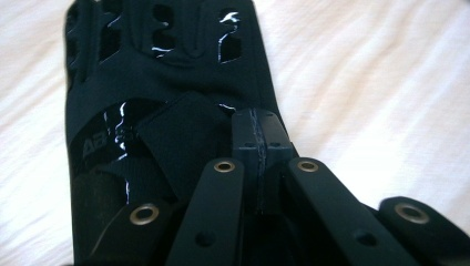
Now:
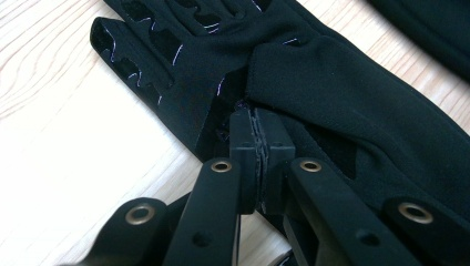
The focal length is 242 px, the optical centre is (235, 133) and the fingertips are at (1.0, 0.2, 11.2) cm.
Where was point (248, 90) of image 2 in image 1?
[395, 208]
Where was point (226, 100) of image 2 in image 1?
[388, 215]
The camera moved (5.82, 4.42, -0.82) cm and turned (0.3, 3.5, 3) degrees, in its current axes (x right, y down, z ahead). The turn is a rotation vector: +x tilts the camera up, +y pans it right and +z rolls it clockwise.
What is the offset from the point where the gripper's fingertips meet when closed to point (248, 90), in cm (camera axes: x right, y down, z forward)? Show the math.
In image 1: (395, 208)
Lens distortion: small
With the camera's turn undone = (395, 208) rotated by (-0.3, -3.5, -3) degrees = (378, 199)
Parallax in x = 378 - 248 = 130 px
Pixels from centre = 378 - 235 = 143 px
Depth = (focal length * move right - pixels from centre * move ahead) / parallax = (242 * 5.82 - 143 * (-0.82)) / 130 = (1408.44 - (-117.26)) / 130 = 1525.7 / 130 = 11.7 cm
Right of the camera = (x - centre x) * depth / focal length = (248 - 235) * 11.7 / 242 = 0.6 cm
Down from the camera = (y - centre y) * depth / focal length = (90 - 133) * 11.7 / 242 = -2.1 cm
From the fingertips = (right, down, depth) - fingertips = (0.6, -2.1, 11.7) - (1.0, 0.2, 11.2) = (-0.4, -2.3, 0.5) cm
Between the fingers? no
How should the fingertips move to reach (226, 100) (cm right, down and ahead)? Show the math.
In image 1: (388, 215)
Lens distortion: small
With the camera's turn undone = (388, 215) rotated by (-0.3, -3.5, -3) degrees = (372, 206)
Parallax in x = 372 - 226 = 146 px
Pixels from centre = 372 - 235 = 137 px
Depth = (focal length * move right - pixels from centre * move ahead) / parallax = (242 * 5.82 - 137 * (-0.82)) / 146 = (1408.44 - (-112.34)) / 146 = 1520.78 / 146 = 10.4 cm
Right of the camera = (x - centre x) * depth / focal length = (226 - 235) * 10.4 / 242 = -0.4 cm
Down from the camera = (y - centre y) * depth / focal length = (100 - 133) * 10.4 / 242 = -1.4 cm
From the fingertips = (right, down, depth) - fingertips = (-0.4, -1.4, 10.4) - (1.0, 0.2, 11.2) = (-1.4, -1.6, -0.8) cm
Between the fingers? maybe
